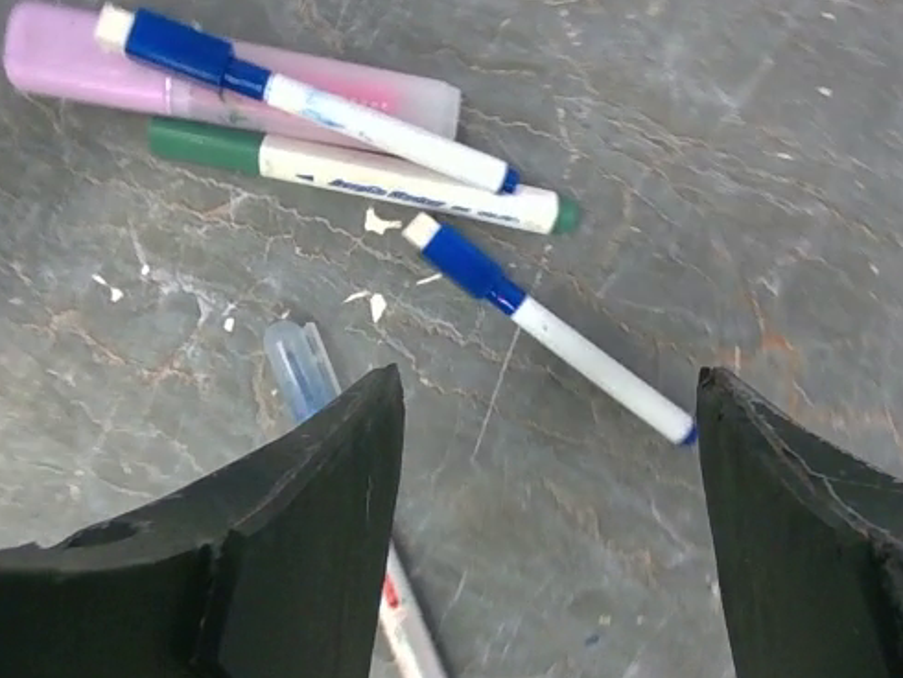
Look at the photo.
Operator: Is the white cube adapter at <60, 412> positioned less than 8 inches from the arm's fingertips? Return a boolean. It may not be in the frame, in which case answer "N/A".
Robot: N/A
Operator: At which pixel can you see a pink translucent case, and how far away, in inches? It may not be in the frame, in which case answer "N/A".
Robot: <59, 46>, 8.0 inches
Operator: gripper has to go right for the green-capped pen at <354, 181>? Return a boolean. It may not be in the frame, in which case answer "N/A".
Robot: false
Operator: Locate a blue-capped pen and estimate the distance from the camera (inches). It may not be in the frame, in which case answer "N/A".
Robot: <308, 98>, 8.3 inches
